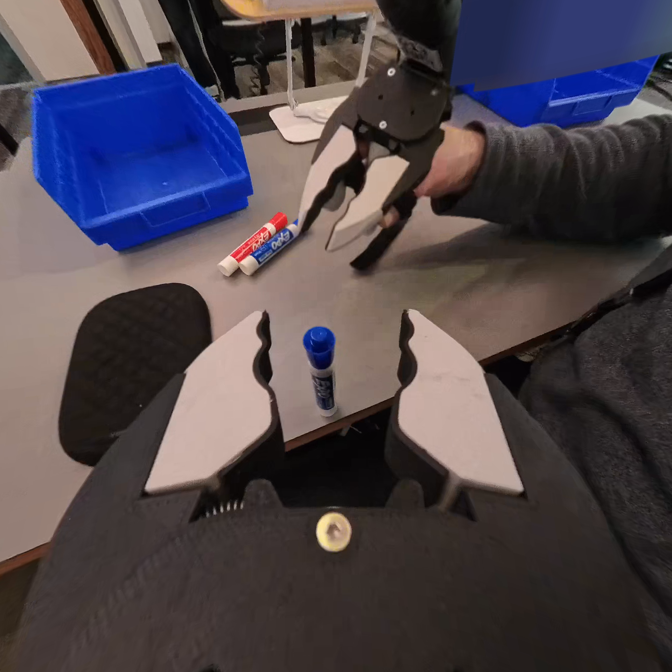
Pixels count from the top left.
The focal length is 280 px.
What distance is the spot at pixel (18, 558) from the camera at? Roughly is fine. 20 cm or so.
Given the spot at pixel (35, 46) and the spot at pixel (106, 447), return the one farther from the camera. The spot at pixel (35, 46) is further.
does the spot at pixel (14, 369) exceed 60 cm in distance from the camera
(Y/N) N
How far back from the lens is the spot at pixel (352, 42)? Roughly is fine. Roughly 327 cm from the viewpoint.
